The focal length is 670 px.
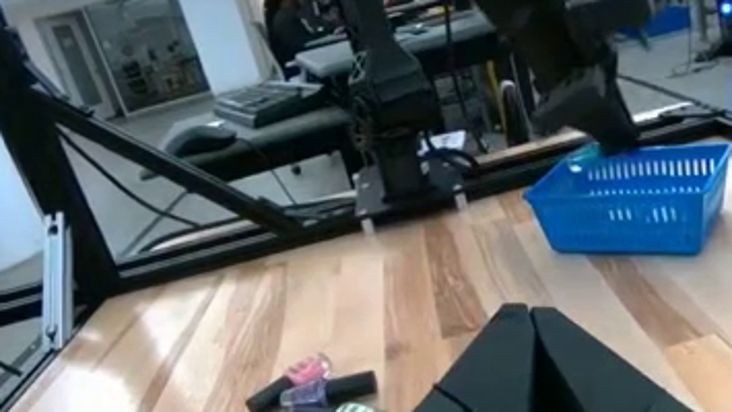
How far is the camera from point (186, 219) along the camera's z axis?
2.898 ft

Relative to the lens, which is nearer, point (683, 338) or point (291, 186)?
point (683, 338)

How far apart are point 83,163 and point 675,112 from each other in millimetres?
696

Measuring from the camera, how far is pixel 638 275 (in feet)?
1.568

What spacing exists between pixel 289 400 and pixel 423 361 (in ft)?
0.305

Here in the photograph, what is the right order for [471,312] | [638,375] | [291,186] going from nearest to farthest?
[638,375] → [471,312] → [291,186]

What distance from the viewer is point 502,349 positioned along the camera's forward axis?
0.084m

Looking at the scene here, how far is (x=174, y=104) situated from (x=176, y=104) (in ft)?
0.081

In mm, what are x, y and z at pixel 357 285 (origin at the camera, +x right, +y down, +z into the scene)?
(-5, 73, 620)

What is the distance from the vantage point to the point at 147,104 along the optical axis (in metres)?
4.970

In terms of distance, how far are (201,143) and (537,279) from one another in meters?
0.766

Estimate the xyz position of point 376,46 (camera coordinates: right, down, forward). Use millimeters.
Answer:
(13, -167, 706)

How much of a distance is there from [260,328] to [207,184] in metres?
0.216

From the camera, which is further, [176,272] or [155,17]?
[155,17]

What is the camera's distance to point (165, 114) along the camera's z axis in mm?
4694

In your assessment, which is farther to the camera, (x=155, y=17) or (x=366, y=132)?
(x=155, y=17)

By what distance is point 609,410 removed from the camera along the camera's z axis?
0.215 feet

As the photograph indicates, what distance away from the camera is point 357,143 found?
0.767 m

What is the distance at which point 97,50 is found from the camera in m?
4.837

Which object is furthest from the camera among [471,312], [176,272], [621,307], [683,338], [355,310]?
[176,272]

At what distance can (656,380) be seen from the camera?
363 mm

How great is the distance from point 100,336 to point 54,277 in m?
0.096

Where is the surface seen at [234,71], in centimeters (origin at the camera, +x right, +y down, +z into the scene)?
(-91.7, -96.3, 498.4)
